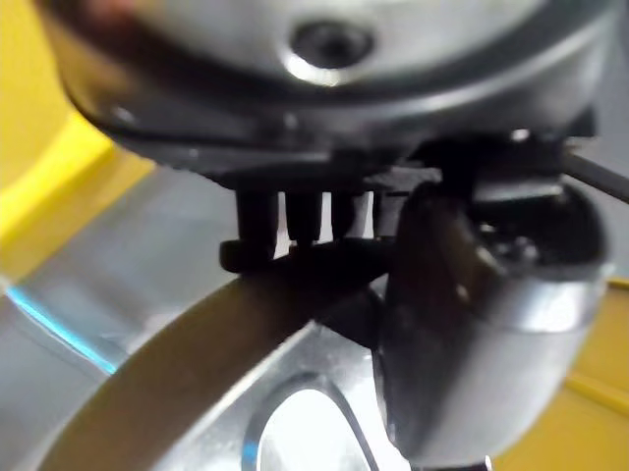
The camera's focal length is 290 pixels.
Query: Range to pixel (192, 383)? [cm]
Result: 6.6
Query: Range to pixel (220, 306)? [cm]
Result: 8.0
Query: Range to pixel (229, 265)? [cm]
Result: 11.8
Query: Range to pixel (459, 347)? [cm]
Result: 5.1
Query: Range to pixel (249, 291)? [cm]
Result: 8.3
